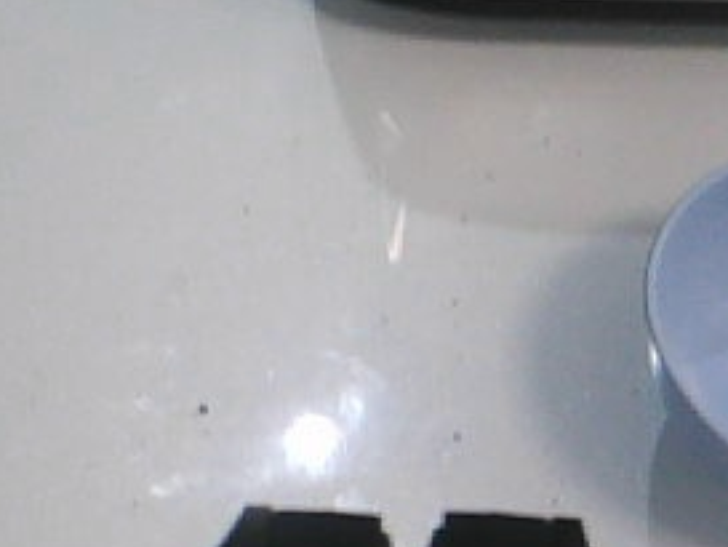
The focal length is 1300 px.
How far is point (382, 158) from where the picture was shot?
46.7 centimetres

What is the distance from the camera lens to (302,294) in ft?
1.405

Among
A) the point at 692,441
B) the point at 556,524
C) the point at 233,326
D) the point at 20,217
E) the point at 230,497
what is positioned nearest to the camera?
the point at 556,524

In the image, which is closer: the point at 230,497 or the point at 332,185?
the point at 230,497

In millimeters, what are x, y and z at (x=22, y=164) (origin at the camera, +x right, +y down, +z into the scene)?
(-119, -38, 466)

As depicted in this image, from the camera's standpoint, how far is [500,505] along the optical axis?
1.241 feet

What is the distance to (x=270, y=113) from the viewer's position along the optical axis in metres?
0.482

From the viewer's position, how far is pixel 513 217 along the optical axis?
0.450m

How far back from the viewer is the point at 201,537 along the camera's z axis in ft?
1.222

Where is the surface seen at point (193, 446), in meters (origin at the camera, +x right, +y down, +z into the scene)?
(-0.051, 0.052, 0.392)

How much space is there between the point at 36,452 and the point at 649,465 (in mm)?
183

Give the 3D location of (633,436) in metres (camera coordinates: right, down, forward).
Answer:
(0.082, 0.049, 0.394)

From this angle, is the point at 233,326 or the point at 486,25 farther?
the point at 486,25

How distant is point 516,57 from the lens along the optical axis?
0.501m

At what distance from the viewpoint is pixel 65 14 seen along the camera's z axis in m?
0.516

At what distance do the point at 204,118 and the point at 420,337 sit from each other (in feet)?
0.410

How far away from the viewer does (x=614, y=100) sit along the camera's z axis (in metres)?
0.486

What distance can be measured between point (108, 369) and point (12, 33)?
0.166 meters

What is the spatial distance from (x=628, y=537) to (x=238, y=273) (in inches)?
6.02

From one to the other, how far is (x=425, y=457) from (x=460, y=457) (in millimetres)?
10

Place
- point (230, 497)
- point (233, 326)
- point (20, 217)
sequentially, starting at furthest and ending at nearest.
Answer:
point (20, 217), point (233, 326), point (230, 497)

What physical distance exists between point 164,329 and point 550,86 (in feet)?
0.577

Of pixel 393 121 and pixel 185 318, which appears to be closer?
pixel 185 318
